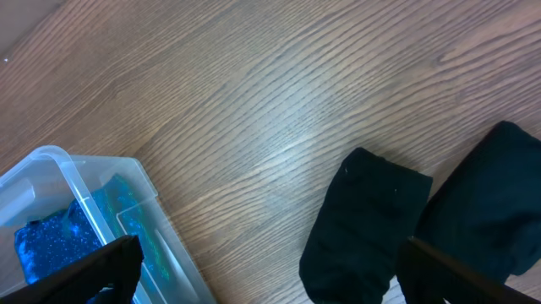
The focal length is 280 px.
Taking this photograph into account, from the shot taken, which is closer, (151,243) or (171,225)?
(151,243)

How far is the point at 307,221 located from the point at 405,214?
0.122 metres

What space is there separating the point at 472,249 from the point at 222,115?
34.3 cm

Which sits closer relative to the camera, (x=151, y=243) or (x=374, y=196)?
(x=374, y=196)

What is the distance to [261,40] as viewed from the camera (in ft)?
1.228

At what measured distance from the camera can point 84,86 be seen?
1.422 ft

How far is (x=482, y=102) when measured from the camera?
0.325m

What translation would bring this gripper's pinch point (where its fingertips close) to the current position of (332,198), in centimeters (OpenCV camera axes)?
(8.0, 2.4, 24.3)

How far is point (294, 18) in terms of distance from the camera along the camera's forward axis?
1.195 feet

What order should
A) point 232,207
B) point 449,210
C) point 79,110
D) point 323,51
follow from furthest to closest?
point 79,110 > point 232,207 > point 323,51 > point 449,210

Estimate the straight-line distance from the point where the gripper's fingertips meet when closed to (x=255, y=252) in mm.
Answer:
313

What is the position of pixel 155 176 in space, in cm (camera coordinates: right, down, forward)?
(-17.0, 3.9, 41.4)

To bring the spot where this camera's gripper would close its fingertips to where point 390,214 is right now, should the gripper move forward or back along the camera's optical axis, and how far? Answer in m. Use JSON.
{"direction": "forward", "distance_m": 0.218}

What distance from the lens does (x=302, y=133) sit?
14.50 inches

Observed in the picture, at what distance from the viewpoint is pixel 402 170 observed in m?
0.320

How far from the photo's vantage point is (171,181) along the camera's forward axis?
40.9 cm

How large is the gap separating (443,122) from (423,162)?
2.14 inches

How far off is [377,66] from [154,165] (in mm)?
344

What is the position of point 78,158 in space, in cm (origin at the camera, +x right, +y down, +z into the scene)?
(-22.0, 0.9, 31.4)

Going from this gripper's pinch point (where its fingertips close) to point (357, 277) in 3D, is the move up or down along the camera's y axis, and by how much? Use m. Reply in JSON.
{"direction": "down", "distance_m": 0.111}

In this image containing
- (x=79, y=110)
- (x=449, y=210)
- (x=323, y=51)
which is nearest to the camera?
(x=449, y=210)

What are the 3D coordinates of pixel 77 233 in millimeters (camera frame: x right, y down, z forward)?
(-262, 114, 374)

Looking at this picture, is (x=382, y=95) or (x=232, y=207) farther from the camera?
(x=232, y=207)

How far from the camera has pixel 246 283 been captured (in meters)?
0.392

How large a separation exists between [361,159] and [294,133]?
3.66 inches

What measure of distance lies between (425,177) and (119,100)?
1.442ft

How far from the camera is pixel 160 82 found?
407 millimetres
